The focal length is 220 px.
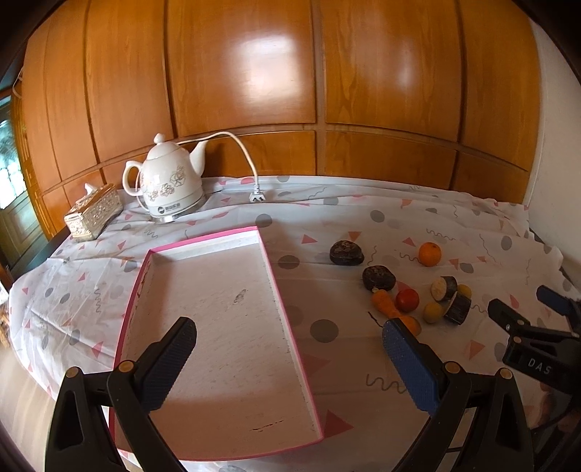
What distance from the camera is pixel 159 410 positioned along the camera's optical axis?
14.4 centimetres

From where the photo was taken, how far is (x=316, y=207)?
1.333 feet

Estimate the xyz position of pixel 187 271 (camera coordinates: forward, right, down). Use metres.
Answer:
(0.302, -0.148, 0.027)

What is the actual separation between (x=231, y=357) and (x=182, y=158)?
1.337 feet

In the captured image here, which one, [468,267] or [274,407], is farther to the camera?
[468,267]

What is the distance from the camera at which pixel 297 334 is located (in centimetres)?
22.0

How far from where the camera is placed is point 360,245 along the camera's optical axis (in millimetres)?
346

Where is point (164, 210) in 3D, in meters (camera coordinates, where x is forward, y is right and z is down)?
(0.429, -0.271, -0.093)

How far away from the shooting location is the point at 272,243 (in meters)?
0.348

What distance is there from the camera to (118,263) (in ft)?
1.067

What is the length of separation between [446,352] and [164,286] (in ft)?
1.202

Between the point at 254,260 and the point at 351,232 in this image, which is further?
the point at 351,232

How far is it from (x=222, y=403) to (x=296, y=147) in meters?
0.510

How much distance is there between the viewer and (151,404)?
5.5 cm

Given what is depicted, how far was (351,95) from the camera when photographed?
1.291ft

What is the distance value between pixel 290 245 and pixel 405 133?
400 mm

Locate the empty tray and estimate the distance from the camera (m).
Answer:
(203, 241), 0.325 m

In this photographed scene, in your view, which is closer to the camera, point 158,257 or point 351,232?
point 158,257
